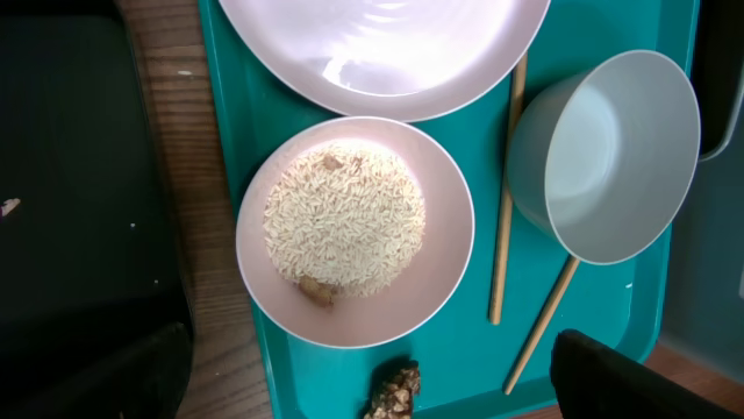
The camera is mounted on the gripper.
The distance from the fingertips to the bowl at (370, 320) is 0.120 m.
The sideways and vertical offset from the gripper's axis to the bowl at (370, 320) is 0.001 m left and 0.077 m down.
